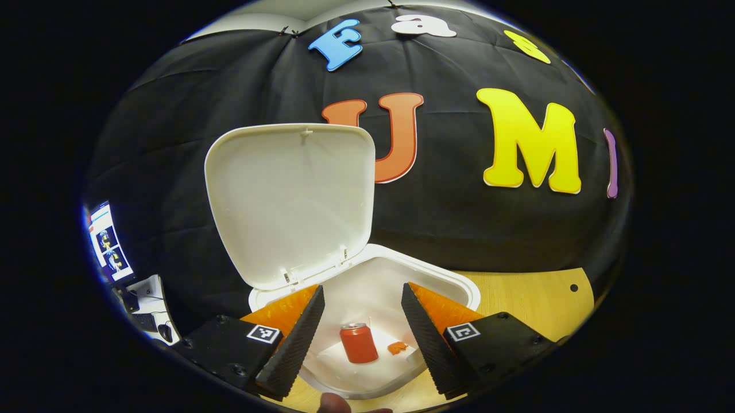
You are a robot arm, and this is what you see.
more remote of point <259, 179> and point <466, 221> - point <466, 221>
point <260, 269> depth (from camera) - 16 centimeters
point <221, 130> distance to camera - 43 centimeters
more remote of point <346, 316> and point <335, 169> - point <346, 316>
